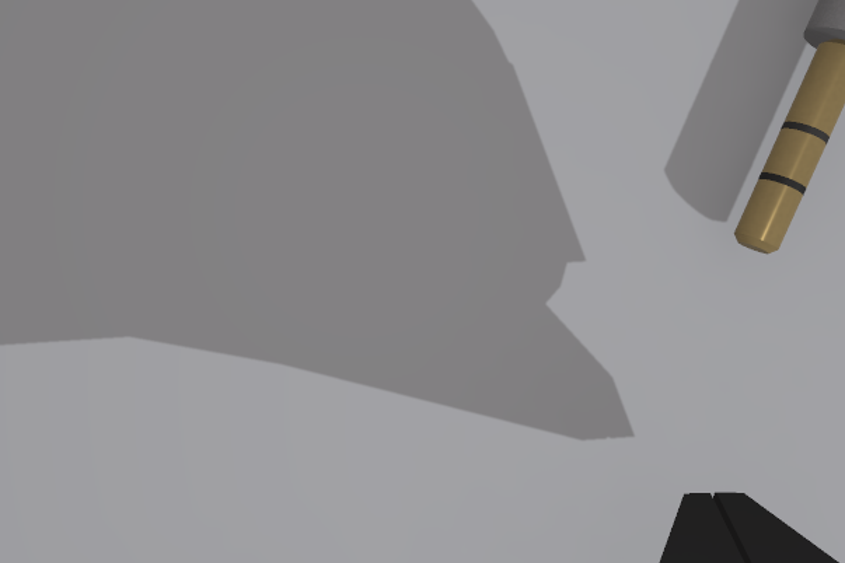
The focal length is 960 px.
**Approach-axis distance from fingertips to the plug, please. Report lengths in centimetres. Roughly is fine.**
About 3 cm.

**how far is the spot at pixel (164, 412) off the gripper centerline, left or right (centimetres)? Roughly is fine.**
Left by 8 cm.

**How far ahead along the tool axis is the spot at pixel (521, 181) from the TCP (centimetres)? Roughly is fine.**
About 3 cm.

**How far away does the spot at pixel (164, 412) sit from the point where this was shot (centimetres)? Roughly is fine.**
About 14 cm.

